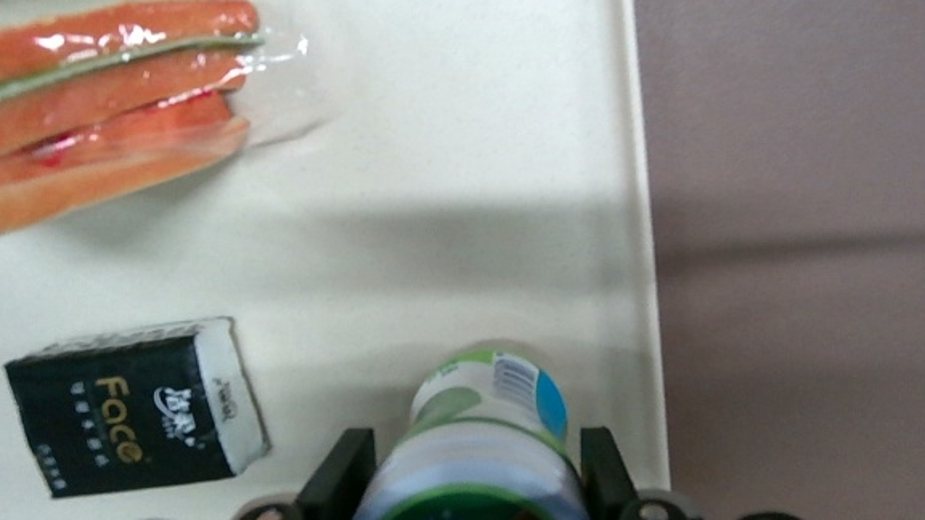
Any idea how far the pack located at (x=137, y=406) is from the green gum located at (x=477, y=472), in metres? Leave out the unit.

0.146

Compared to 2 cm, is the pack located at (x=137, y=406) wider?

yep

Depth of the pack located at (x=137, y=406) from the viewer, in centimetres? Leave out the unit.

20.5

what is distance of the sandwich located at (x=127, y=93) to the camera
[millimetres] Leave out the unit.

167

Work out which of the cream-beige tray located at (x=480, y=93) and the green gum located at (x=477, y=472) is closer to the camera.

green gum

